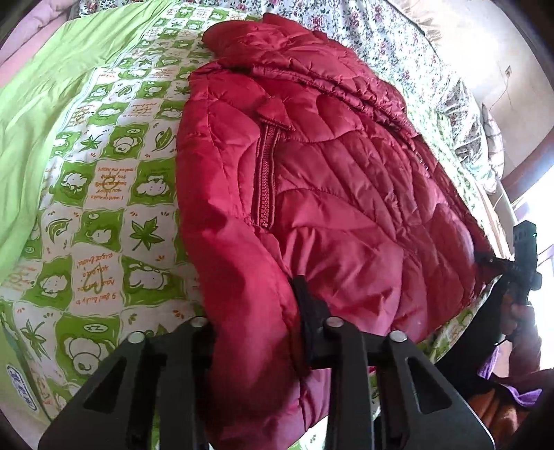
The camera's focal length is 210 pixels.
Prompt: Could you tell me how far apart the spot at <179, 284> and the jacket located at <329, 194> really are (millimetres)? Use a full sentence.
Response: The spot at <179, 284> and the jacket located at <329, 194> are 138 mm apart.

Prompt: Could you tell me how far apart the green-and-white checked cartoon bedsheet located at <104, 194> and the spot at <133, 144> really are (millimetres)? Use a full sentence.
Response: The green-and-white checked cartoon bedsheet located at <104, 194> and the spot at <133, 144> are 57 mm apart.

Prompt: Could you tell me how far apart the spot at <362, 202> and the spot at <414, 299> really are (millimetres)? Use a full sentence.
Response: The spot at <362, 202> and the spot at <414, 299> are 111 mm apart.

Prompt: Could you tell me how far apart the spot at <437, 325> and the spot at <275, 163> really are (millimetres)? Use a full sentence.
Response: The spot at <437, 325> and the spot at <275, 163> are 240 mm apart.

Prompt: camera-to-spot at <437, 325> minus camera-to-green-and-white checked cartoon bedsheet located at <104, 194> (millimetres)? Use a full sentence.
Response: The extra depth of the spot at <437, 325> over the green-and-white checked cartoon bedsheet located at <104, 194> is 21 mm.

